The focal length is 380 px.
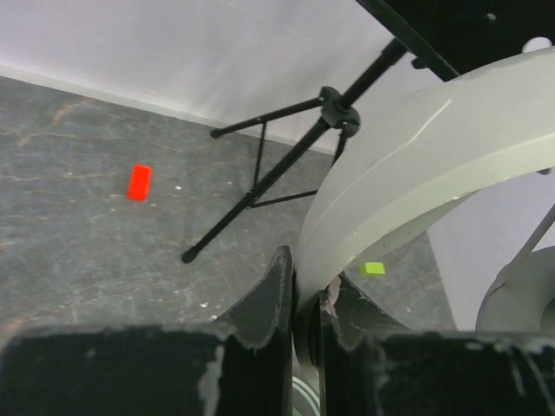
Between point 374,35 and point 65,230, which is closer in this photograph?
point 65,230

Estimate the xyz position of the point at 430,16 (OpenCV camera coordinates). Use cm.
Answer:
(13.8, -17.3, 32.5)

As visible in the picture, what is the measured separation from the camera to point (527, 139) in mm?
63

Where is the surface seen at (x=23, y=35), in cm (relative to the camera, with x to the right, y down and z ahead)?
(-36.6, -25.1, 57.6)

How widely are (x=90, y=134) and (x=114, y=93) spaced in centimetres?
10.0

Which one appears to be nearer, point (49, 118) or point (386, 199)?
point (386, 199)

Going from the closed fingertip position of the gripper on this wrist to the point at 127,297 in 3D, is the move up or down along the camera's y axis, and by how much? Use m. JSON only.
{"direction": "down", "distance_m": 0.106}

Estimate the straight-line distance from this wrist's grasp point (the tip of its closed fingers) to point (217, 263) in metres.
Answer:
0.496

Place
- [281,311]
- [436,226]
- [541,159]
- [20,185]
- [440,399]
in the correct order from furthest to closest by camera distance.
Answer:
[436,226]
[20,185]
[281,311]
[541,159]
[440,399]

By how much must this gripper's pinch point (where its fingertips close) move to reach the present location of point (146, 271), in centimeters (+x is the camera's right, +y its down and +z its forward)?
(-20.2, 7.5, 41.9)

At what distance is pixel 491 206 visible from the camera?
84.7 cm

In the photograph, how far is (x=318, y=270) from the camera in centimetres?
9.6

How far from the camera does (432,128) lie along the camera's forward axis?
0.254 feet

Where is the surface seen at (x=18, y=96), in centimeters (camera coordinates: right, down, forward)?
(-38.5, -16.7, 59.4)

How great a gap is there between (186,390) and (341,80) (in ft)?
2.454

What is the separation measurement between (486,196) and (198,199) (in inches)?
26.41

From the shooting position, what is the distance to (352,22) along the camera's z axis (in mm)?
610

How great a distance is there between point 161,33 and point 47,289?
401 millimetres

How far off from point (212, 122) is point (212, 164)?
9.9 cm

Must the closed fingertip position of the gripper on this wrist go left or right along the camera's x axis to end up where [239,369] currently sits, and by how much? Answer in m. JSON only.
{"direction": "left", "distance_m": 0.016}

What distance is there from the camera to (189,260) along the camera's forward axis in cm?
59.9

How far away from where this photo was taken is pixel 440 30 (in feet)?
1.086

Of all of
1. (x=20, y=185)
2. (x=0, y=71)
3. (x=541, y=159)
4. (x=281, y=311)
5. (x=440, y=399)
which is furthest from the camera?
(x=0, y=71)

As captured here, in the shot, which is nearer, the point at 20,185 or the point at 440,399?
the point at 440,399

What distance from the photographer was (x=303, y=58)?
2.181ft

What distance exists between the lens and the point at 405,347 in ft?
0.105

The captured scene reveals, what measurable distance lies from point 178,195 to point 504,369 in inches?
25.46
